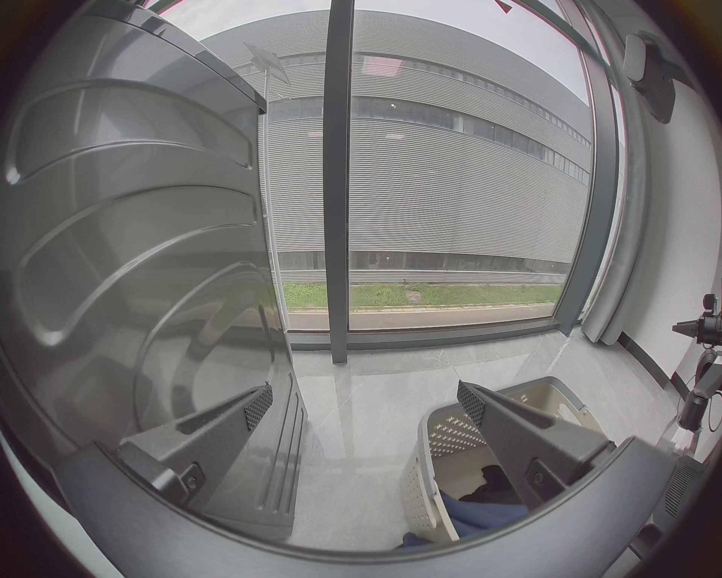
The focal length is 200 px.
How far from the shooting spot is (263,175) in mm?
577

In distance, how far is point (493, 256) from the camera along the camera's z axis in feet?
2.612

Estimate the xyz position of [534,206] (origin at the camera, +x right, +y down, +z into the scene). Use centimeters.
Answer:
(81.8, -38.7, 68.9)

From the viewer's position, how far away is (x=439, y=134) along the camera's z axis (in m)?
0.566

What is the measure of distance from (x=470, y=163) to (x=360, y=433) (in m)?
1.030

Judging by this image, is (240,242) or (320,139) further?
(320,139)

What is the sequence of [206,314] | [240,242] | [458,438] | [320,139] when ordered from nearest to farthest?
1. [206,314]
2. [240,242]
3. [458,438]
4. [320,139]

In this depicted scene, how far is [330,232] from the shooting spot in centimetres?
55.8

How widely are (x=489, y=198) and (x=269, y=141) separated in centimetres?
86.3

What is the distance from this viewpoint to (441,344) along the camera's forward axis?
2.929ft

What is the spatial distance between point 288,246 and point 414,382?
2.337 ft

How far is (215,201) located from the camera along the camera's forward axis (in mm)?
170

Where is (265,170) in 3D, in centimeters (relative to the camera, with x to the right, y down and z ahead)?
(-32.6, -40.5, 57.0)

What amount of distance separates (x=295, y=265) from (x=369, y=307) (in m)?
0.367

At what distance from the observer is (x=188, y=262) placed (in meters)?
0.140

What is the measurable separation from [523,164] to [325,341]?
118.9 cm

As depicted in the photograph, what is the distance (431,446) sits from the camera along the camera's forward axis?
364mm

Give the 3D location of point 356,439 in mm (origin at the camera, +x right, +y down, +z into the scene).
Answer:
(-13, 462, 509)

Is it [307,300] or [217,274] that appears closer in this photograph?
[217,274]

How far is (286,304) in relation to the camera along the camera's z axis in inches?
32.29

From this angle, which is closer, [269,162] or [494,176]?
[269,162]

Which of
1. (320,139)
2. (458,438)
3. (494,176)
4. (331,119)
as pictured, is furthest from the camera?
(494,176)

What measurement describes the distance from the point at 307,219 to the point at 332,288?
26.6 cm
